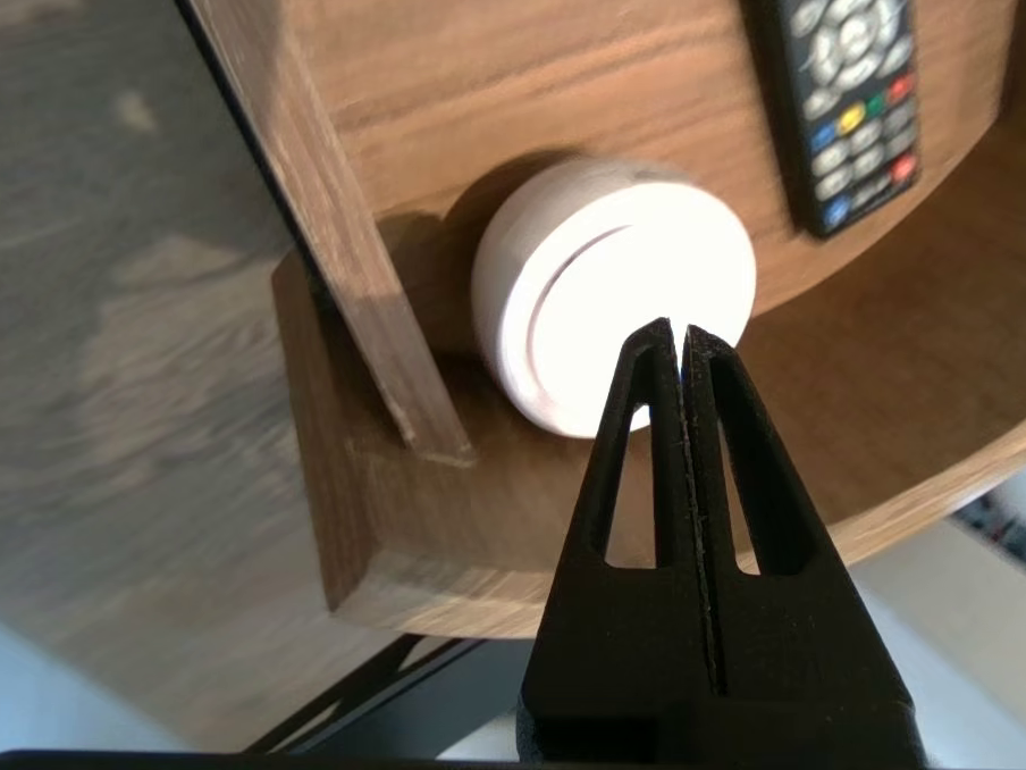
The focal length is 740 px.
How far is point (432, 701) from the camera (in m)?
0.322
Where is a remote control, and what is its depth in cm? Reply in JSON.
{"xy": [849, 76], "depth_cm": 23.9}
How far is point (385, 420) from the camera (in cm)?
18.5
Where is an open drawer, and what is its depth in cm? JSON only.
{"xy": [344, 225], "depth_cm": 14.7}
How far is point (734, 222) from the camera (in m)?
0.202
